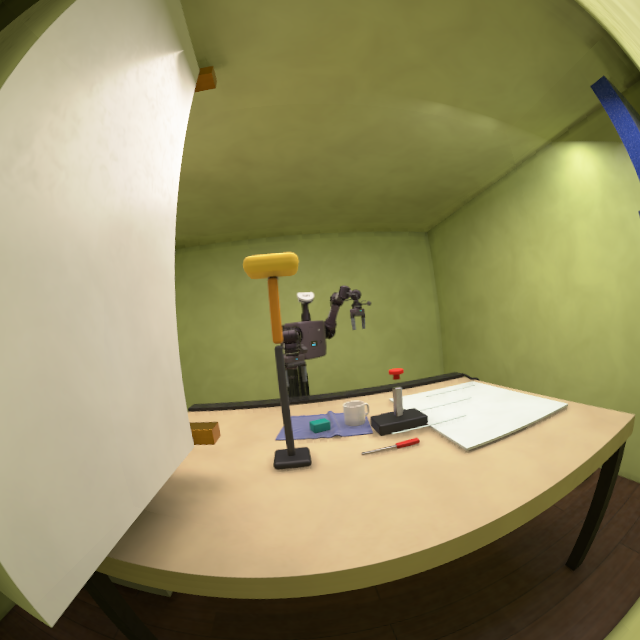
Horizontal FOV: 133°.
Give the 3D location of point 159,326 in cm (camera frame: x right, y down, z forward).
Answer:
(-38.1, 1.5, 57.8)

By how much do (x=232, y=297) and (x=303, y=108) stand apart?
2.486 m

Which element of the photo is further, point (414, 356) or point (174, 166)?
point (414, 356)

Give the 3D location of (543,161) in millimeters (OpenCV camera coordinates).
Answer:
(1797, -1275, 1433)

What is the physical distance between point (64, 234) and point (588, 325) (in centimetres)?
253.0

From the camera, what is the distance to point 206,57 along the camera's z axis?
75.6cm

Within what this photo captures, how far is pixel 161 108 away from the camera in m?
0.500

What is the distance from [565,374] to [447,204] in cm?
213.9

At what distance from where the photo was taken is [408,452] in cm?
83.9

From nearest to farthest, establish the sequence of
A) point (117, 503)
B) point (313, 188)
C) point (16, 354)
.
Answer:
point (16, 354) → point (117, 503) → point (313, 188)

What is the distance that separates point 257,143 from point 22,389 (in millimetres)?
1835

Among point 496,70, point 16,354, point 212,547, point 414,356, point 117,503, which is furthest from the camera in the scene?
point 414,356

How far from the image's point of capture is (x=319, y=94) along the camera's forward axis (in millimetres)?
1136

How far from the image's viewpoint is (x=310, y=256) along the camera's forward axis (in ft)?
11.327

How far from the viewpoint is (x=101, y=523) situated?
228mm

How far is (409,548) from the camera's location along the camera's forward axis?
393 millimetres

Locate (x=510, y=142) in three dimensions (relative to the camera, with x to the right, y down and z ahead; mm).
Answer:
(1444, -1346, 1427)

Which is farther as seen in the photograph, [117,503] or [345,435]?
[345,435]

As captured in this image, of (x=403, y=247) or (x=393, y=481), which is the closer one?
(x=393, y=481)

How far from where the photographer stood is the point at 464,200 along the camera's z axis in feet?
8.400

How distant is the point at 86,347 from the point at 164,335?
0.976 feet

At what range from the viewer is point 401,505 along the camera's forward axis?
0.550 meters

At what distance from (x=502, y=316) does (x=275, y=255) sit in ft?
8.080
